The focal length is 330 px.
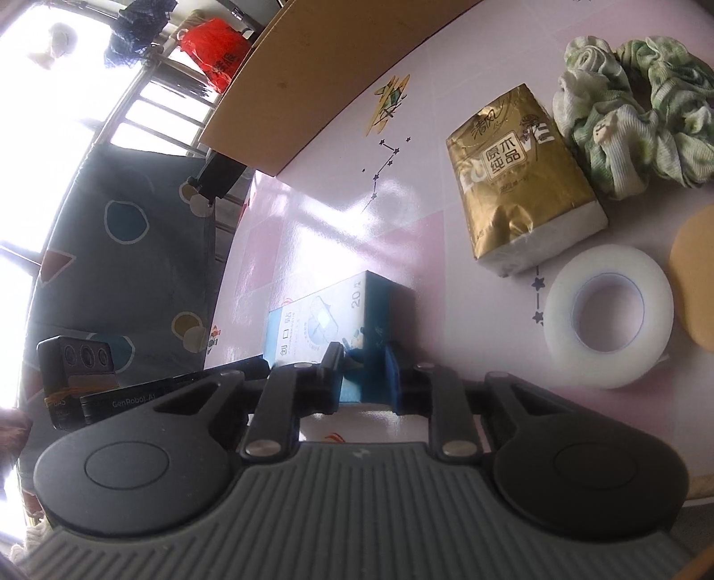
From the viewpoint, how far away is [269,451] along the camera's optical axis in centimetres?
6.1

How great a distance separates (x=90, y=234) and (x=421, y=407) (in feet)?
5.358

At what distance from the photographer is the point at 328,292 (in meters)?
0.184

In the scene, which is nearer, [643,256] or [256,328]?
[643,256]

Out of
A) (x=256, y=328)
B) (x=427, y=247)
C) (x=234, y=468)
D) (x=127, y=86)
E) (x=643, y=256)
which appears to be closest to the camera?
(x=234, y=468)

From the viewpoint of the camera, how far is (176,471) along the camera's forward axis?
0.165 ft

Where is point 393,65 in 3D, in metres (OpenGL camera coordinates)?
(0.035, 0.219, -0.285)

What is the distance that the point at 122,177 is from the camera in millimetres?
1309

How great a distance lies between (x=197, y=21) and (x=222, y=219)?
62.01 inches

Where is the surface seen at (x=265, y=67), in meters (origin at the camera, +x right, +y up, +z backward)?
(-0.095, 0.222, -0.283)

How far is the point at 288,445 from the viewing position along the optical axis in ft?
0.211

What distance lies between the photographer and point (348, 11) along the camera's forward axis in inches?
9.06

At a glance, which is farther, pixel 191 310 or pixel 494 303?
pixel 191 310

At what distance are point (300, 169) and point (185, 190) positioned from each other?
4.945 ft

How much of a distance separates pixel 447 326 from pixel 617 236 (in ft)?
0.277

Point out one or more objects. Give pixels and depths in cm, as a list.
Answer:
- white tape roll (609, 316): 9.0 cm
- gold tissue pack (522, 178): 11.3 cm
- plaster box (321, 316): 18.2 cm

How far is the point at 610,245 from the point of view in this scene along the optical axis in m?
0.093

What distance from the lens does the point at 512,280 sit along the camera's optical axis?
0.424 feet
